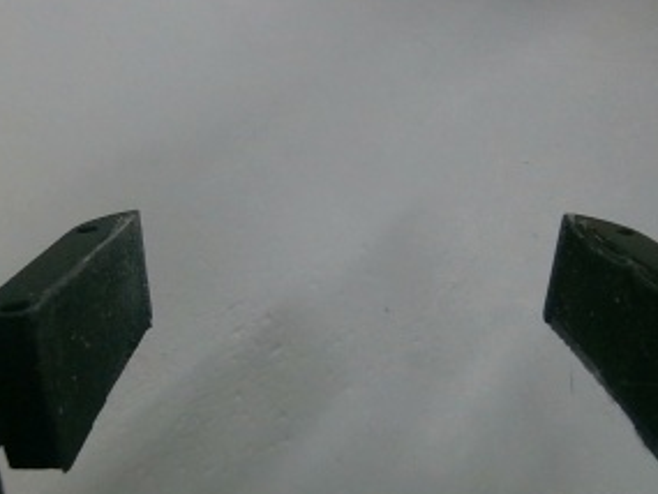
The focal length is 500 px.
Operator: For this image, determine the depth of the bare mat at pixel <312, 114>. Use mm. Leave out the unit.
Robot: 178
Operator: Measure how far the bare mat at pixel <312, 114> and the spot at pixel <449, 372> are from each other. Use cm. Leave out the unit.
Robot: 9.8
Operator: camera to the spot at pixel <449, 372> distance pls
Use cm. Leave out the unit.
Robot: 14.2
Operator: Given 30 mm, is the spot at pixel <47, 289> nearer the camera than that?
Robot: No.
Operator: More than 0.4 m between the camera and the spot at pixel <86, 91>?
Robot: No.
